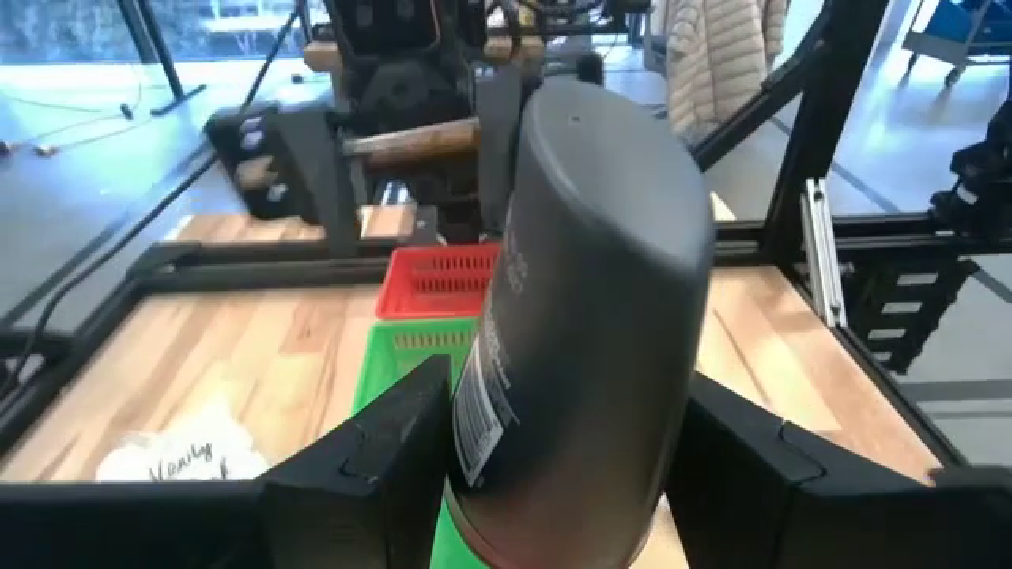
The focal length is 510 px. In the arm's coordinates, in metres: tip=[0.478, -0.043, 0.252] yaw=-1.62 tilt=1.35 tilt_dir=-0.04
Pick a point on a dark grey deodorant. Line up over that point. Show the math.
Dark grey deodorant: at (577, 301)
Going straight down, the gripper lands at: (556, 378)
Gap right in the picture ≈ 0.000 m
Gap up in the picture ≈ -0.030 m (measured parallel to the ground, though from here the point appears above the landing spot)
Picture right, in the arm's axes = (cos(yaw), sin(yaw)) = (cos(-1.62), sin(-1.62)) = (-0.049, -0.999)
Picture up, in the arm's axes = (-sin(yaw), cos(yaw)) = (0.999, -0.049)
Move = gap right × picture right + gap up × picture up = 0.000 × (-0.049, -0.999) + (-0.030) × (0.999, -0.049) = (-0.030, 0.001) m
New position = tip + move = (0.478, -0.043) + (-0.030, 0.001) = (0.448, -0.042) m
Distance to move = √((-0.030)² + 0.001²) = 0.030 m
Lined up before the move (within 0.02 m)? 0.030 ≥ 0.02, so no
